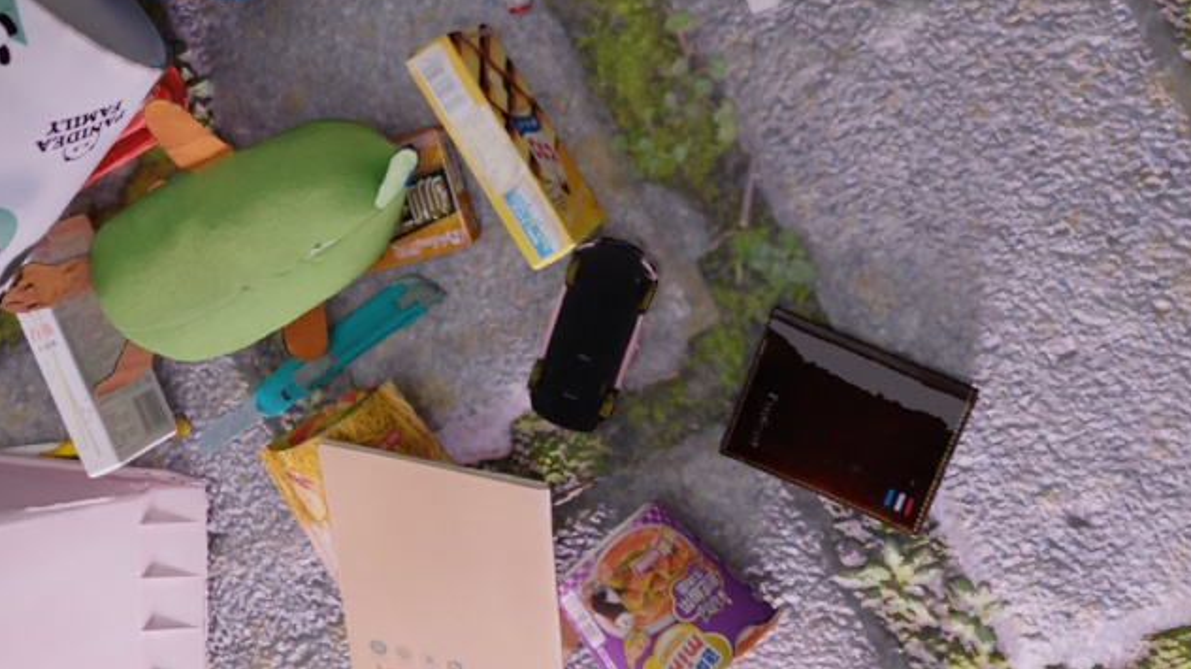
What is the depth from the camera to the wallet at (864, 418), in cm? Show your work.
Edges: (745, 377), (950, 461)
Actual size parallel to the image plane ≈ 12.7 cm
Size in pixels = sqrt((950 - 745)^2 + (461 - 377)^2) = 222 px
Focal length ≈ 1730 px
Depth = focal length * actual size / size in pixels = 1730 * 12.7 / 222 = 99.0 cm
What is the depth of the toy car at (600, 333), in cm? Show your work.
Edges: (624, 240), (561, 428)
Actual size parallel to the image plane ≈ 11.7 cm
Size in pixels = sqrt((624 - 561)^2 + (428 - 240)^2) = 198 px
Depth = focal length * actual size / size in pixels = 1730 * 11.7 / 198 = 102.2 cm
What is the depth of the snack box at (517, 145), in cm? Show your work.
Edges: (440, 36), (572, 250)
Actual size parallel to the image plane ≈ 14.5 cm
Size in pixels = sqrt((572 - 440)^2 + (250 - 36)^2) = 251 px
Depth = focal length * actual size / size in pixels = 1730 * 14.5 / 251 = 99.9 cm
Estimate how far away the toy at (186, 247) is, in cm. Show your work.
Edges: (317, 121), (104, 395)
Actual size parallel to the image plane ≈ 20.2 cm
Size in pixels = sqrt((317 - 104)^2 + (395 - 121)^2) = 347 px
Depth = focal length * actual size / size in pixels = 1730 * 20.2 / 347 = 100.7 cm
